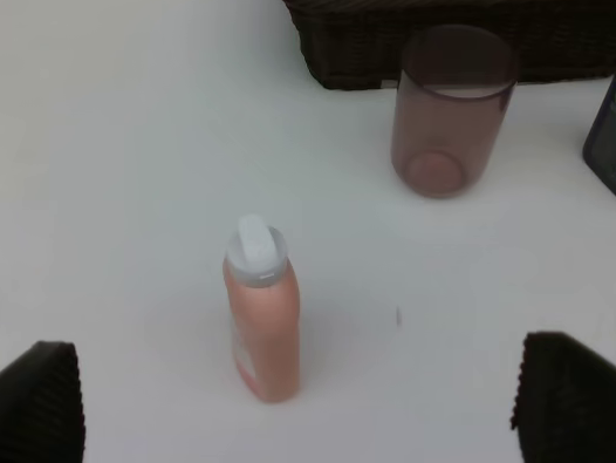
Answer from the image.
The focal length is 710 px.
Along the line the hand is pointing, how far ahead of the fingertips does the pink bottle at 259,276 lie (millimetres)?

approximately 169 mm

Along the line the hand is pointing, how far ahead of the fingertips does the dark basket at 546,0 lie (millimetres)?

approximately 364 mm

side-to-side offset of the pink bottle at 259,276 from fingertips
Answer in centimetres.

1.2 cm left

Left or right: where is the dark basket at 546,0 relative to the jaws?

right

